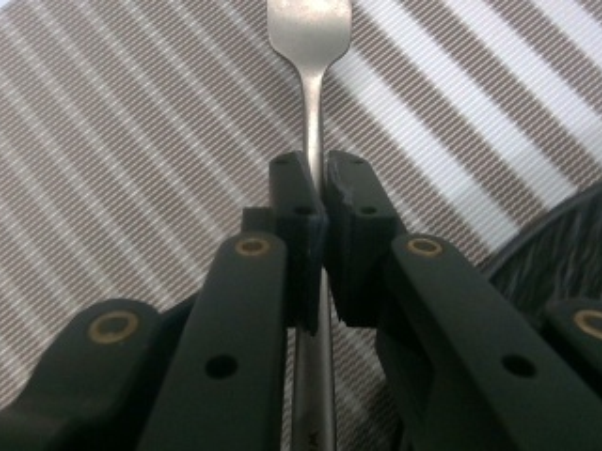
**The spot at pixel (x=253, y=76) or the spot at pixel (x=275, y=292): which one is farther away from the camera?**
The spot at pixel (x=253, y=76).

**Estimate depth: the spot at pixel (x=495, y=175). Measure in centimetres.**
Roughly 13.2 cm.

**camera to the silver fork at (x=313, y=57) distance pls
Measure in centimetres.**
Roughly 12.4 cm.

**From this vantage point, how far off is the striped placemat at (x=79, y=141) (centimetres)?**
Roughly 13.4 cm.

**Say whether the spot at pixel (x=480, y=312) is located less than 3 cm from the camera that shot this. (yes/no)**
No.

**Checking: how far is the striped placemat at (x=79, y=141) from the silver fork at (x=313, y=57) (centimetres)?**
Roughly 8.2 cm.

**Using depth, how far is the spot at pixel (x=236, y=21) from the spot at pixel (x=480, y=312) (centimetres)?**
Roughly 12.3 cm.

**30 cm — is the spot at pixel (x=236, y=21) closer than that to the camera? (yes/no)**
Yes.

